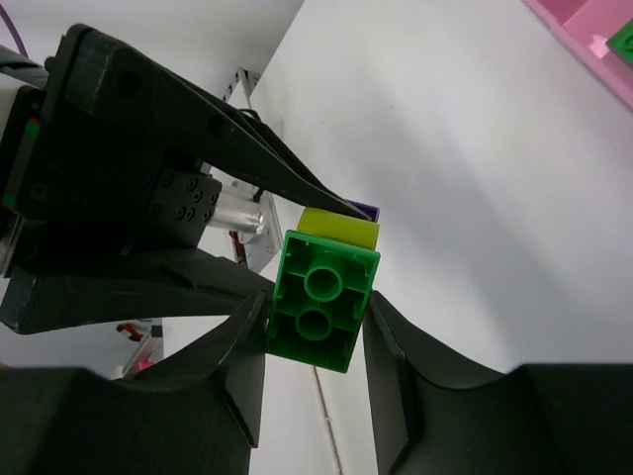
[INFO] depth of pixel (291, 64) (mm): 609
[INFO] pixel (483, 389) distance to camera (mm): 43
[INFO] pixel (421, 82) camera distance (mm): 385
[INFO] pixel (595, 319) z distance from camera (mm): 240
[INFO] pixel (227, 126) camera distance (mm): 140
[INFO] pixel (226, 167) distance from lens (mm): 145
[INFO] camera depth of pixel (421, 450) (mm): 68
